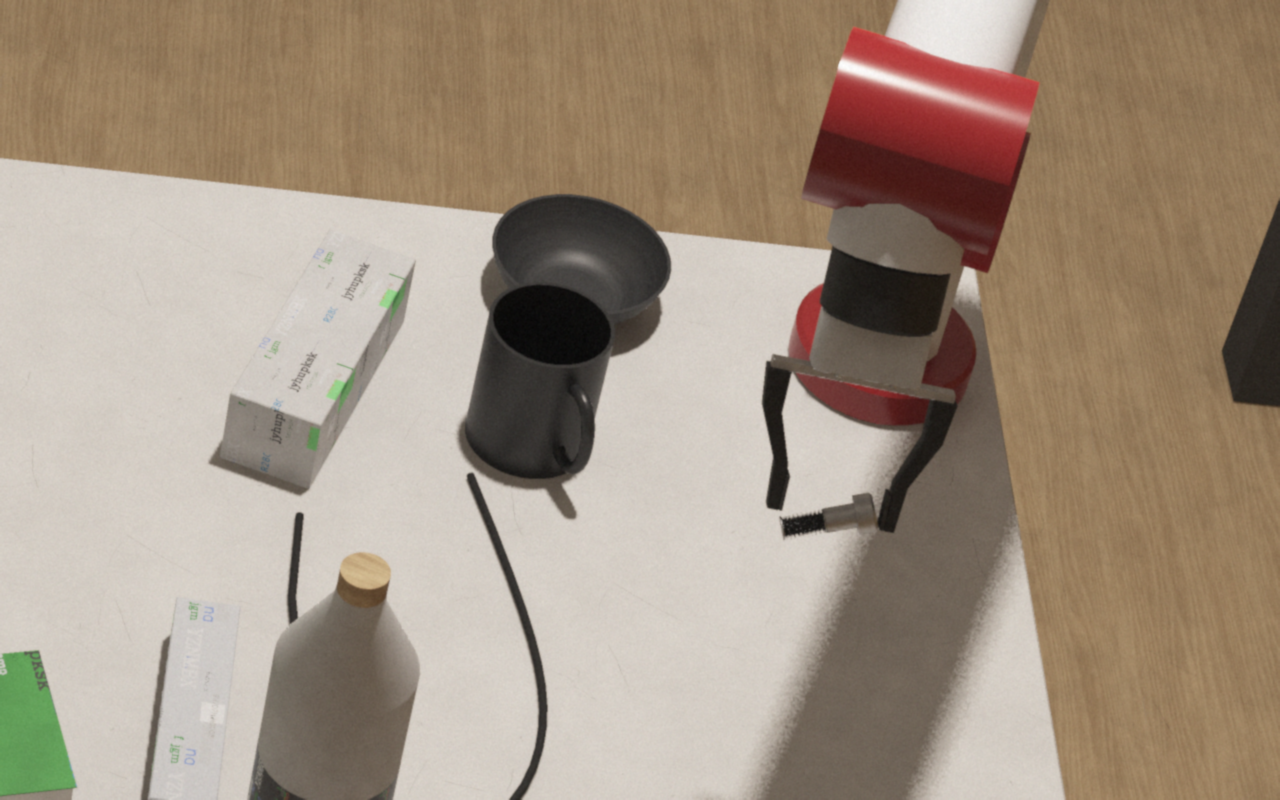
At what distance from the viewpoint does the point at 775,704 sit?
2769 mm

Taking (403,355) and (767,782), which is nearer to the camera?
(767,782)

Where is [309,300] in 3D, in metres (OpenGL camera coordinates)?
(-0.237, 0.071, -2.891)

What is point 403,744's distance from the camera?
2.428m

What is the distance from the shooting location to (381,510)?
2.837 meters

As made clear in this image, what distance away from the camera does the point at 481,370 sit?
2.863 m

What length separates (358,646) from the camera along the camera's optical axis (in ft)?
7.734

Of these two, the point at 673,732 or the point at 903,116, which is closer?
the point at 903,116

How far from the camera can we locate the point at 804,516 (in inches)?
96.39

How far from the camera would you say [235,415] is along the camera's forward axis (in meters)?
2.815

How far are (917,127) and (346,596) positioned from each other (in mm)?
429

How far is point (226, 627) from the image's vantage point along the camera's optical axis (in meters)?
2.674

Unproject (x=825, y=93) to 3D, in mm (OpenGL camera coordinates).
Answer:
(209, 346, -4553)

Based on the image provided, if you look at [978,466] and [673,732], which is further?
[978,466]

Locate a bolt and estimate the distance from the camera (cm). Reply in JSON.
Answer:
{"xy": [834, 518], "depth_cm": 244.3}

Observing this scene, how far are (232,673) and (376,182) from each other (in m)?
1.694

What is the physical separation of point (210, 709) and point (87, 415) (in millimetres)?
322

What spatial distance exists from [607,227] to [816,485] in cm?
27.9
